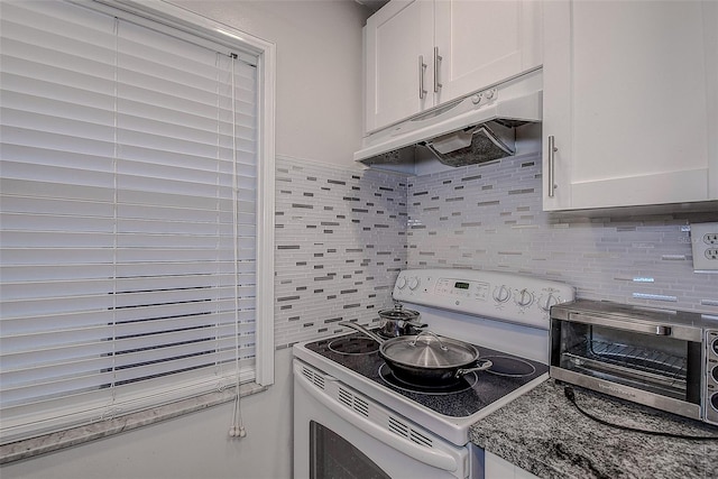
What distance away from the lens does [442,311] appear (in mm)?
1547

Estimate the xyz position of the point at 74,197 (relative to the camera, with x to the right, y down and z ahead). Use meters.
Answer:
(-0.83, -0.12, 1.00)

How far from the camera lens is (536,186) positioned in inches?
49.6

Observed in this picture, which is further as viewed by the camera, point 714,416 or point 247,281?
point 247,281

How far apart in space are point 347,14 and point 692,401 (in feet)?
5.91

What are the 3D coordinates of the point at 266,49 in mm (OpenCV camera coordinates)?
(-354, -725, 1301)

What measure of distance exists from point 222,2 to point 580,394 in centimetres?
169

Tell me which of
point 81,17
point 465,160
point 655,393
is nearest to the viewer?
point 655,393

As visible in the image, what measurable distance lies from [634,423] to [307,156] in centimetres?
132

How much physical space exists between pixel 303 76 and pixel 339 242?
718 millimetres

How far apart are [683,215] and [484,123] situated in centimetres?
60

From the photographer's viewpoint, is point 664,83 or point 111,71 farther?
point 111,71

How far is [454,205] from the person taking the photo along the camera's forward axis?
156 centimetres

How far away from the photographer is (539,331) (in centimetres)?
122

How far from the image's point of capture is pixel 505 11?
105cm

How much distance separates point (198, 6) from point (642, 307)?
67.6 inches

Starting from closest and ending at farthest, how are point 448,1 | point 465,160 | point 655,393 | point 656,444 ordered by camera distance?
point 656,444
point 655,393
point 448,1
point 465,160

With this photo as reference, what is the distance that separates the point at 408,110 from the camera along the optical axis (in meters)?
1.35

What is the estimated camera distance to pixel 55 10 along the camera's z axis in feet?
3.22

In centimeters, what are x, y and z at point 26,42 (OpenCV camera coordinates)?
(-92, -54, 94)

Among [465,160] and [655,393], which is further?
[465,160]

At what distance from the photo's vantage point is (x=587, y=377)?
91 cm

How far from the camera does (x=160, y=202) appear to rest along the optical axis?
3.76 feet
